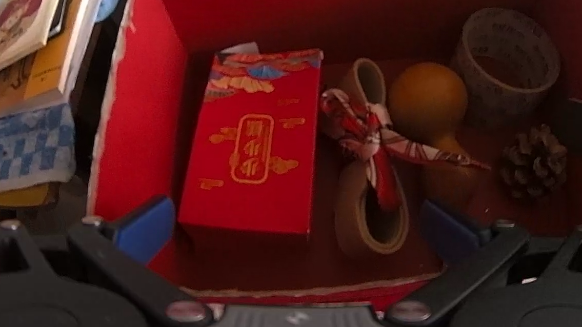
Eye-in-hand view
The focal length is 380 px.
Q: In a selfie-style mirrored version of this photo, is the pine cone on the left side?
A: Yes.
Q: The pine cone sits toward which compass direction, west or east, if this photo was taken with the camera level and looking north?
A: East.
